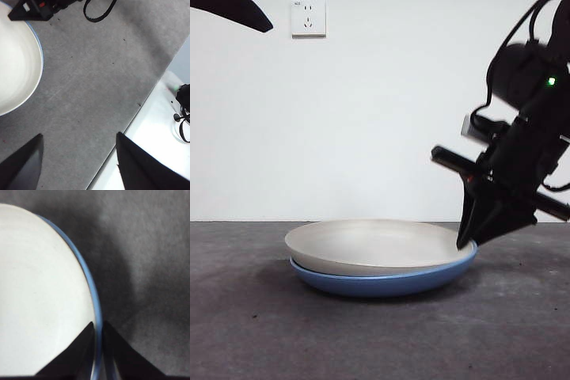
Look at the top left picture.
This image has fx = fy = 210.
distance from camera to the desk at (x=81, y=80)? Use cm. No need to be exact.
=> Depth: 41 centimetres.
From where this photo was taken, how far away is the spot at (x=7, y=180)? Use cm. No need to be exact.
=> 7 centimetres.
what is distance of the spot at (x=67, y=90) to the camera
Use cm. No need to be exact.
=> Somewhere near 38 centimetres.
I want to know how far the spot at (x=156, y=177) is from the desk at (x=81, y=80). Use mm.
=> About 337 millimetres.
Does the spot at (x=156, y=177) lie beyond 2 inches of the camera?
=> yes
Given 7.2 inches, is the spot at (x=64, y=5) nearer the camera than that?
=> no
